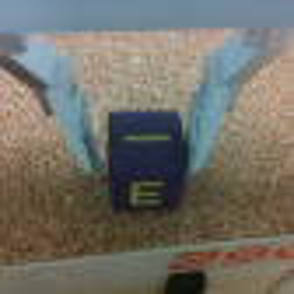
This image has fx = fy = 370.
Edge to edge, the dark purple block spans 3 cm.
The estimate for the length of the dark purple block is 5 cm.
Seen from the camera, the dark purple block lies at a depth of 17 cm.
